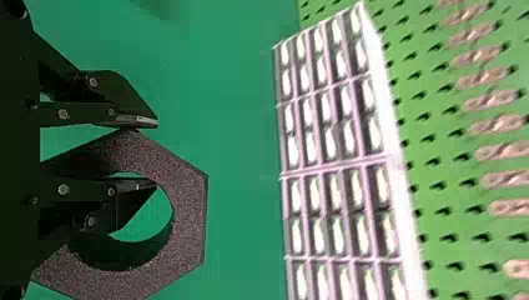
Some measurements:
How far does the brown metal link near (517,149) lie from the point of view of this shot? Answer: roughly 47.2 cm
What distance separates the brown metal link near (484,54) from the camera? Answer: roughly 52.7 cm
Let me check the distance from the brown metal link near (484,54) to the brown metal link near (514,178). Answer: roughly 24.6 cm
